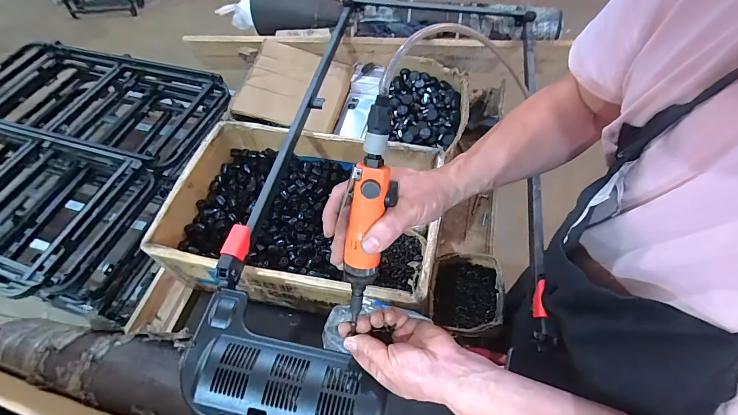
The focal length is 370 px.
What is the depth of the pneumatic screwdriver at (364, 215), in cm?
40.3
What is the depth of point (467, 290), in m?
0.706
